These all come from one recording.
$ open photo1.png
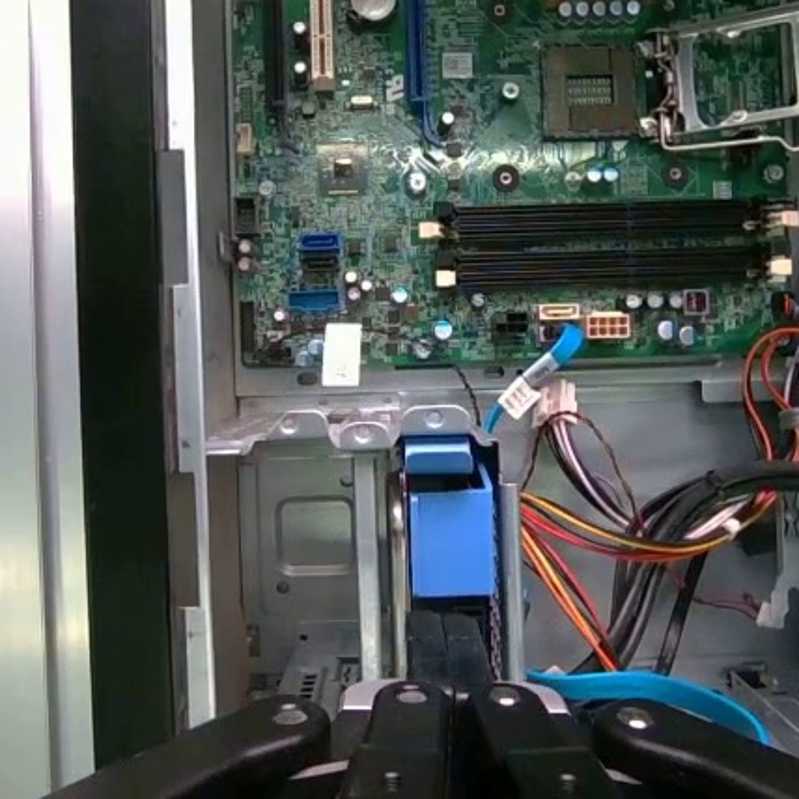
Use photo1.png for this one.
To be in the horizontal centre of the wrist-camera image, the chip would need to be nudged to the left.
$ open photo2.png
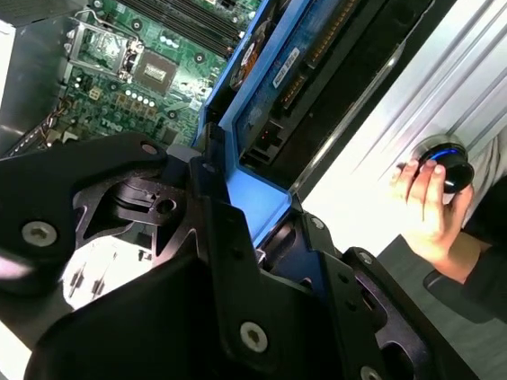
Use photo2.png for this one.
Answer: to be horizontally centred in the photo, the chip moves right.
